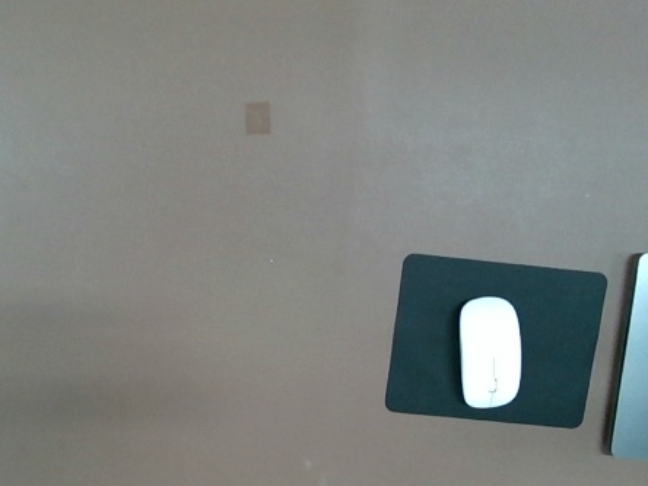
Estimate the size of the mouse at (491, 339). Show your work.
Physical span ≈ 11.0 cm
Edge pixels: (491, 297), (491, 407)
Apparent span = 407 - 297 = 110 px
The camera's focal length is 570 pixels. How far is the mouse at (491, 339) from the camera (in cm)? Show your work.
Distance = focal length · physical span / apparent span = 570 · 11.0 / 110 = 57.0 cm
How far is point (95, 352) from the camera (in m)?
0.568
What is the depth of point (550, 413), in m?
0.580
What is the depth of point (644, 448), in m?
0.580
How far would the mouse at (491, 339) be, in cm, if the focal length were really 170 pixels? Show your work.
Distance = focal length · physical span / apparent span = 170 · 11.0 / 110 = 17.0 cm
